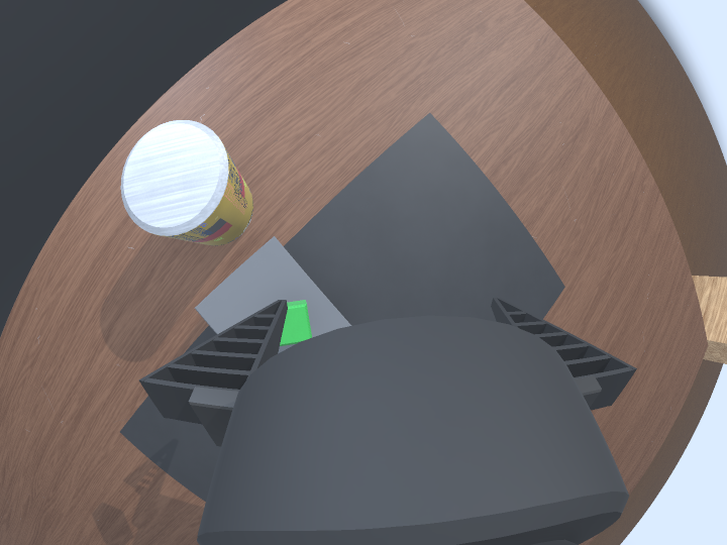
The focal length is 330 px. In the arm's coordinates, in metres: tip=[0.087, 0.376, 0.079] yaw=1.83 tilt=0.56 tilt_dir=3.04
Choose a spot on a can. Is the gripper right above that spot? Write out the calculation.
Can: at (186, 186)
Going straight down, the gripper lands at: (334, 279)
Error right in the picture ≈ -0.094 m
Error up in the picture ≈ 0.056 m
Picture right, in the arm's axes = (cos(yaw), sin(yaw)) = (cos(1.83), sin(1.83)) = (-0.256, 0.967)
Picture up, in the arm's axes = (-sin(yaw), cos(yaw)) = (-0.967, -0.256)
Move = error right × picture right + error up × picture up = -0.094 × (-0.256, 0.967) + 0.056 × (-0.967, -0.256) = (-0.030, -0.105) m
Target = tip + move = (0.087, 0.376) + (-0.030, -0.105) = (0.057, 0.271) m
Length of the move = √((-0.030)² + (-0.105)²) = 0.109 m
Lined up (within 0.02 m)? 0.109 ≥ 0.02, so no
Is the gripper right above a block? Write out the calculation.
Block: at (296, 324)
Going straight down, the gripper lands at: (334, 279)
Error right in the picture ≈ -0.035 m
Error up in the picture ≈ -0.022 m
Picture right, in the arm's axes = (cos(yaw), sin(yaw)) = (cos(1.83), sin(1.83)) = (-0.256, 0.967)
Picture up, in the arm's axes = (-sin(yaw), cos(yaw)) = (-0.967, -0.256)
Move = error right × picture right + error up × picture up = -0.035 × (-0.256, 0.967) + (-0.022) × (-0.967, -0.256) = (0.030, -0.028) m
Target = tip + move = (0.087, 0.376) + (0.030, -0.028) = (0.117, 0.348) m
Length of the move = √(0.030² + (-0.028)²) = 0.041 m
Lined up (within 0.02 m)? 0.041 ≥ 0.02, so no
